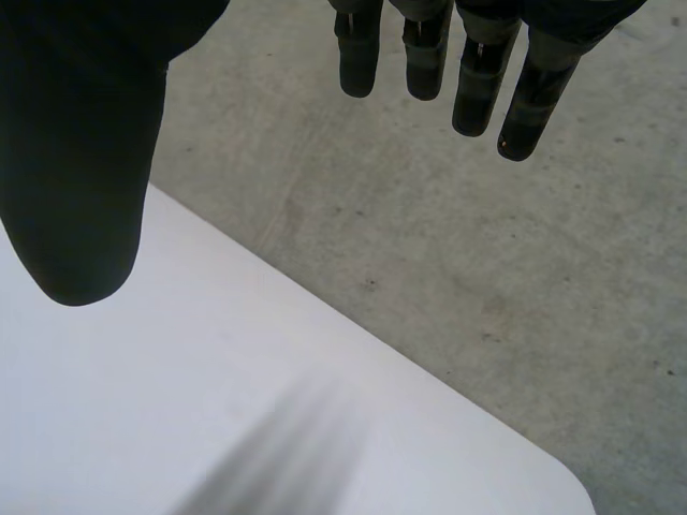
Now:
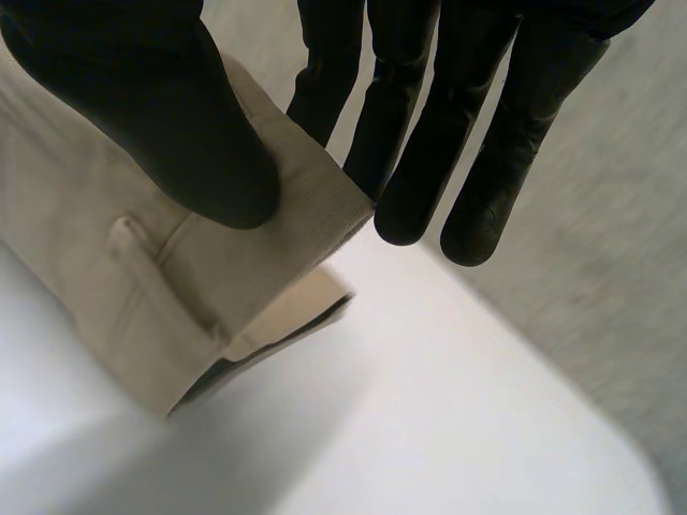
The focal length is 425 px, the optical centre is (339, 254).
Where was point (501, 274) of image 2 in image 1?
[414, 324]
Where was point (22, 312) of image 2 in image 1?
out of view
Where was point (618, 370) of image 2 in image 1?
[537, 395]
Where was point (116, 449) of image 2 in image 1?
out of view
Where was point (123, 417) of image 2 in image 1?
out of view
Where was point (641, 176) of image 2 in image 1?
[513, 215]
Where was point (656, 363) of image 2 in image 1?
[566, 382]
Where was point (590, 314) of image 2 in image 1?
[501, 348]
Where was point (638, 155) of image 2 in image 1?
[506, 197]
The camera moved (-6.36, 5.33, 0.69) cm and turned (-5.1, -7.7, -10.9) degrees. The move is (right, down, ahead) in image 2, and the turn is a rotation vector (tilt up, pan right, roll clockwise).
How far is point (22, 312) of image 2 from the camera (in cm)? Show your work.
In image 1: out of view, so can't triangulate
Depth ≈ 33.9 cm
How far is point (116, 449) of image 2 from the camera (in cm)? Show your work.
In image 1: out of view, so can't triangulate
Depth ≈ 31.8 cm
